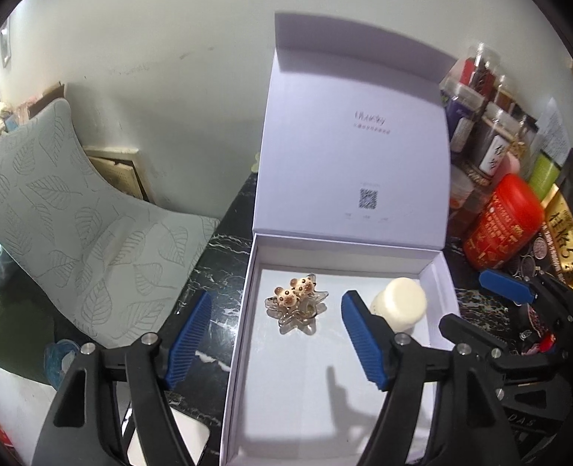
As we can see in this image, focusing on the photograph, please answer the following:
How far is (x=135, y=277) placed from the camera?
523mm

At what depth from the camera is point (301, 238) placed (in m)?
0.228

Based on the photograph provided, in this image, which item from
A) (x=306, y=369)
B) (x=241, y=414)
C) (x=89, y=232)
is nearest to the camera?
(x=241, y=414)

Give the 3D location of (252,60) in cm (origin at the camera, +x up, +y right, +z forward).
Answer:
(31.8, -5.8, 33.2)

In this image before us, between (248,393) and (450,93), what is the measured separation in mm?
419

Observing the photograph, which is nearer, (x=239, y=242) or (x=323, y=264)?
(x=323, y=264)

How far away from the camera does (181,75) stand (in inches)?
14.72

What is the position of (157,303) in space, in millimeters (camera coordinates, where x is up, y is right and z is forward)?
(-179, -325, 492)

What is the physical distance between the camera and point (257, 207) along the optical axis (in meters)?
0.224

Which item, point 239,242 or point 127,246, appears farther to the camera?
point 127,246

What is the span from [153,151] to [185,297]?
53.2cm

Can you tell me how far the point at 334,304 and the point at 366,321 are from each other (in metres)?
0.163

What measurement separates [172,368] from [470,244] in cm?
41.3

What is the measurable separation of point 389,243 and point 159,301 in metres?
0.535

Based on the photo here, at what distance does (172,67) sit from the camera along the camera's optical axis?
0.358 m

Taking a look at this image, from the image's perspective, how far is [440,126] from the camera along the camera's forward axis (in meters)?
0.215

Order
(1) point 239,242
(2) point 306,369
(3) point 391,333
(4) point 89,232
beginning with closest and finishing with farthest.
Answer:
(3) point 391,333 < (2) point 306,369 < (1) point 239,242 < (4) point 89,232

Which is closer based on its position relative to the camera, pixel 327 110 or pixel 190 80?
pixel 327 110

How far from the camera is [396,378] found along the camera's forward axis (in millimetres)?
56

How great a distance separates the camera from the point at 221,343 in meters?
0.210

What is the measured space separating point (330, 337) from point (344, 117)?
0.233m

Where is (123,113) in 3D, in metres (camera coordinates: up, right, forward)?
(0.350, -0.473, 0.474)

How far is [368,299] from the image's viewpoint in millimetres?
249
